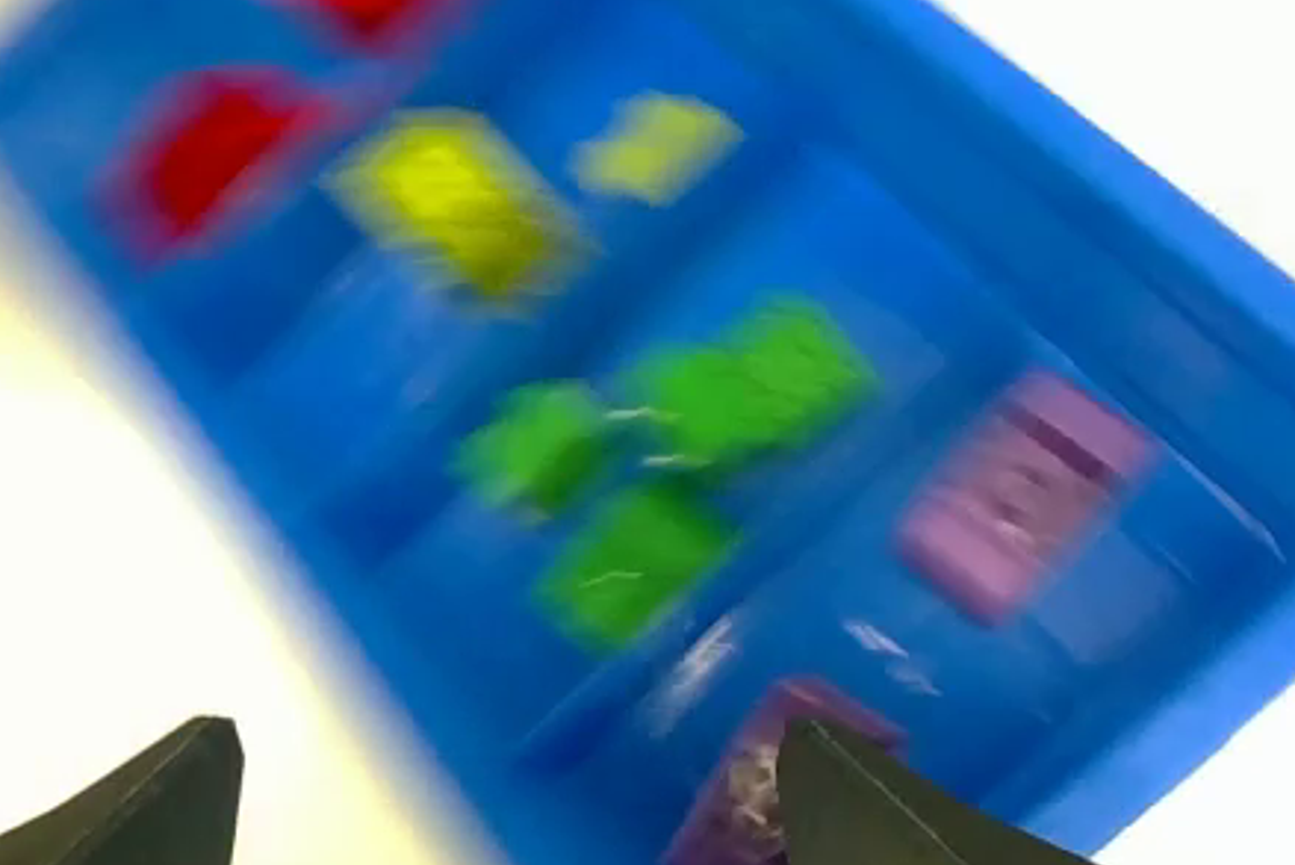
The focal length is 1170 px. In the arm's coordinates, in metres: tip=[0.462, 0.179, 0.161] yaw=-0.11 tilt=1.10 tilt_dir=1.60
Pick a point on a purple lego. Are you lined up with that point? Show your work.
Purple lego: at (1048, 462)
Where the gripper would land if lowered straight down: (691, 797)
Offset right in the picture: about 0.096 m
Offset up in the picture: about 0.079 m
Picture right, in the arm's axes = (cos(yaw), sin(yaw)) = (cos(-0.11), sin(-0.11)) = (0.994, -0.110)
Picture up, in the arm's axes = (-sin(yaw), cos(yaw)) = (0.110, 0.994)
Move = offset right * picture right + offset up * picture up = 0.096 * (0.994, -0.110) + 0.079 * (0.110, 0.994) = (0.104, 0.068) m
Target = tip + move = (0.462, 0.179) + (0.104, 0.068) = (0.566, 0.247) m
Distance to move = sqrt(0.104^2 + 0.068^2) = 0.124 m
Lined up (within 0.02 m)? 0.124 >= 0.02, so no
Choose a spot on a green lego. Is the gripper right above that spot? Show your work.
Green lego: at (656, 538)
Where the gripper would land if lowered straight down: (691, 797)
Offset right in the picture: about -0.004 m
Offset up in the picture: about 0.068 m
Picture right, in the arm's axes = (cos(yaw), sin(yaw)) = (cos(-0.11), sin(-0.11)) = (0.994, -0.110)
Picture up, in the arm's axes = (-sin(yaw), cos(yaw)) = (0.110, 0.994)
Move = offset right * picture right + offset up * picture up = -0.004 * (0.994, -0.110) + 0.068 * (0.110, 0.994) = (0.004, 0.068) m
Target = tip + move = (0.462, 0.179) + (0.004, 0.068) = (0.466, 0.247) m
Distance to move = sqrt(0.004^2 + 0.068^2) = 0.068 m
Lined up (within 0.02 m)? 0.068 >= 0.02, so no
